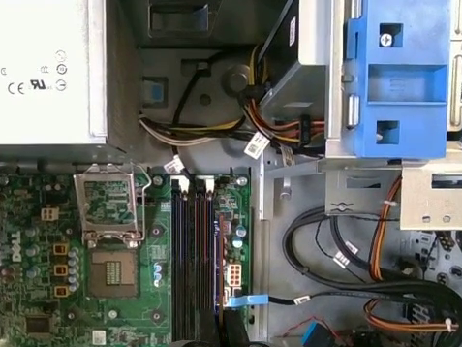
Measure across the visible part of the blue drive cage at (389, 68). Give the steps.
Physical size ≈ 4.2 cm
Endpoints: (352, 67), (449, 70)
Size in pixels = sqrt((449 - 352)^2 + (70 - 67)^2) = 97 px
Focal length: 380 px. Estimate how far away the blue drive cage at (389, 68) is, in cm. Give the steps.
Depth = focal length * physical size / size in pixels = 380 * 4.2 / 97 = 16.5 cm
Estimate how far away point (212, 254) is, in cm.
32.6
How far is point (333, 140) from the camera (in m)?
0.183
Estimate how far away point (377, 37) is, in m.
0.170
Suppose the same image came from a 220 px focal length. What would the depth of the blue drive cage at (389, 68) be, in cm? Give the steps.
Depth = focal length * physical size / size in pixels = 220 * 4.2 / 97 = 9.5 cm
